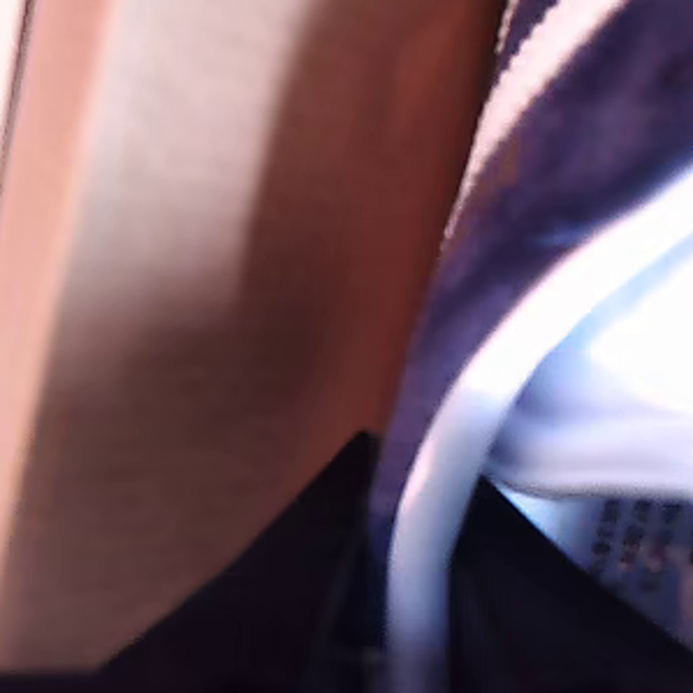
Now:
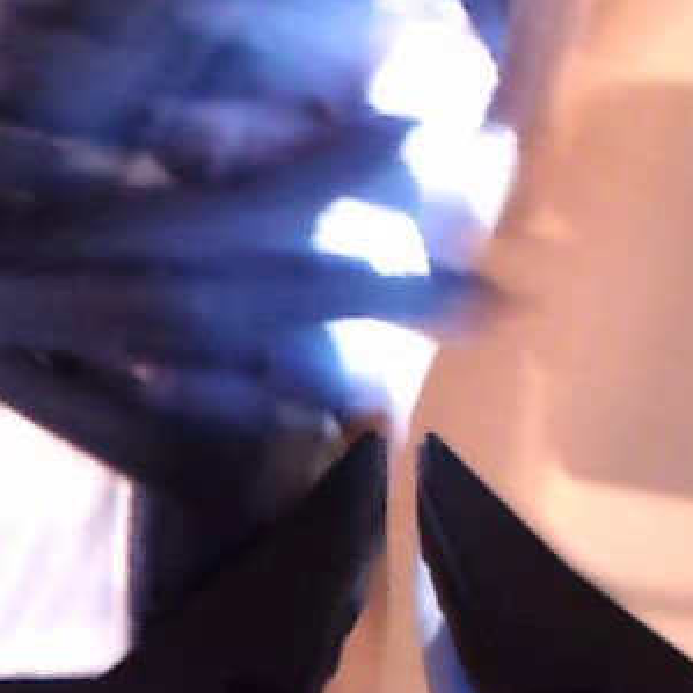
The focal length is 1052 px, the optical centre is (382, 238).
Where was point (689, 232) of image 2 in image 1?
out of view
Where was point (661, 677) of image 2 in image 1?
on the gripper
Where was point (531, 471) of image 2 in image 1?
out of view
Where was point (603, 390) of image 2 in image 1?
out of view
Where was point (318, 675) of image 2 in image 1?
on the gripper
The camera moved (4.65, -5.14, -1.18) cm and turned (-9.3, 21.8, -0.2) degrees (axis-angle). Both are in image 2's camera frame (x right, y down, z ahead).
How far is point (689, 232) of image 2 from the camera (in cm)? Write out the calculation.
In image 1: out of view, so can't triangulate
Estimated depth: about 17.0 cm
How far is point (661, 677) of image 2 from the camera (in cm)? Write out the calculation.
In image 1: it moves with the camera, so can't triangulate
Estimated depth: about 7.6 cm
